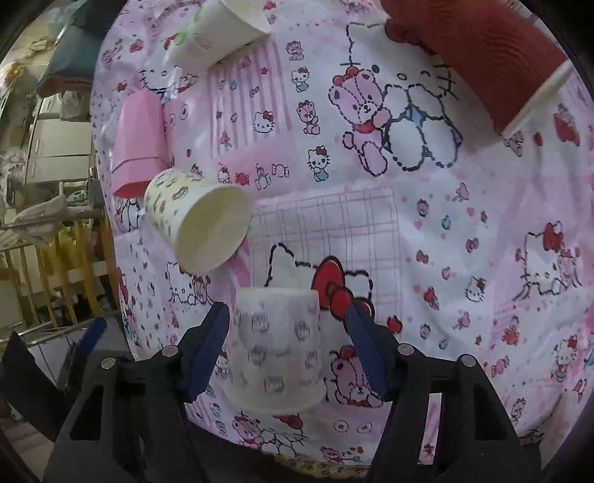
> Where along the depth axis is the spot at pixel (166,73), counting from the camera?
19.9 cm.
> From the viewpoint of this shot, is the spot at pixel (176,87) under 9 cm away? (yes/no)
No.
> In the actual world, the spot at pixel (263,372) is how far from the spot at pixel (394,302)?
9.2 cm.
